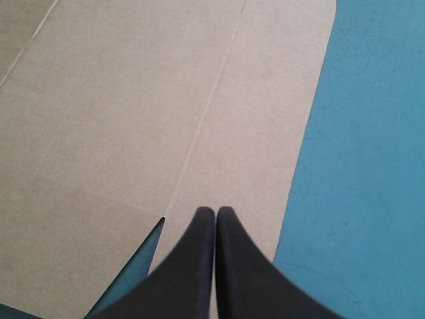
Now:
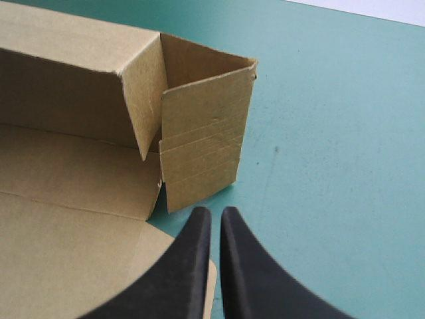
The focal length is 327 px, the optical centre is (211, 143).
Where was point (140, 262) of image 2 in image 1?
[128, 134]
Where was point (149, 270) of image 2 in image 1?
on the gripper
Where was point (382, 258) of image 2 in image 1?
[421, 151]
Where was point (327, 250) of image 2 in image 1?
[357, 138]
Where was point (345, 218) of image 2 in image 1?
[383, 103]
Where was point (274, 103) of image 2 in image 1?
out of view
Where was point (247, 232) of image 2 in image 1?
on the gripper
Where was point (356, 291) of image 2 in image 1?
[385, 185]
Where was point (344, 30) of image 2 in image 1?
out of view
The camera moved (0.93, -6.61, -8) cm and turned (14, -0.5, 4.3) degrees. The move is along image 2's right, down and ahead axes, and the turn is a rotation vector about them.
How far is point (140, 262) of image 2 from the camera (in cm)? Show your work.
In image 1: (128, 134)
Lens distortion: small
Without the rotation = (128, 134) rotated by (-14, 0.5, -4.3) degrees = (132, 221)
Shift in y = 221 - 262 = -41 px
Pixels from centre = 221 - 143 = 78 px
Depth = (focal length * move down - pixels from centre * move ahead) / shift = (327 * (-6.61) - 78 * (-8)) / (-41) = (-2161.47 - (-624)) / (-41) = -1537.47 / (-41) = 37.5 cm
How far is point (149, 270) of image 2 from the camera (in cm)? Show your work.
In image 1: it moves with the camera, so can't triangulate
Depth: about 7.8 cm
